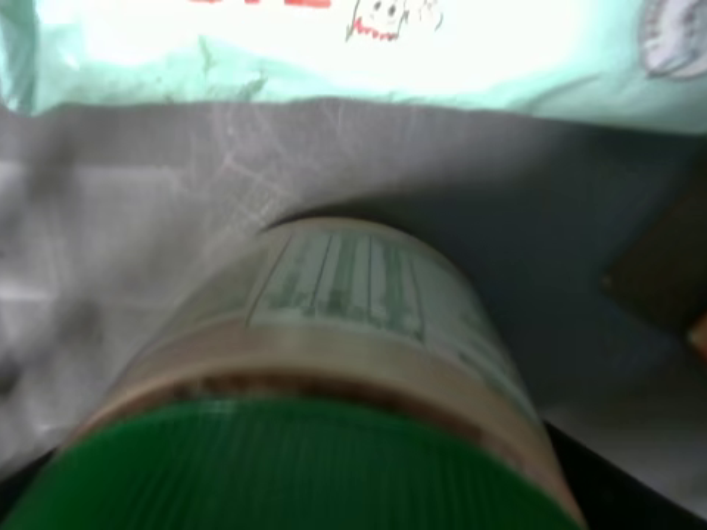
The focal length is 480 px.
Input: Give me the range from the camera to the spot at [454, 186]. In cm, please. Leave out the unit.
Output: 9.7
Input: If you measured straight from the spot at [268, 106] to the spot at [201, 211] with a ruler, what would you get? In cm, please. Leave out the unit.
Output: 2.7
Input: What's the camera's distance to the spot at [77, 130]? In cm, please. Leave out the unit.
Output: 9.7
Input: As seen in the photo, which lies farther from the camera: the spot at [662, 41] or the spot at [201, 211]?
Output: spot at [201, 211]
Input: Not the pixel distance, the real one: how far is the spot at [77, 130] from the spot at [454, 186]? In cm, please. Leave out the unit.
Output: 7.9
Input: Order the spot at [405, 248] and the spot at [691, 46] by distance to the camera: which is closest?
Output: spot at [691, 46]
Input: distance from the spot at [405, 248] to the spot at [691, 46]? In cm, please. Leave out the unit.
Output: 5.2
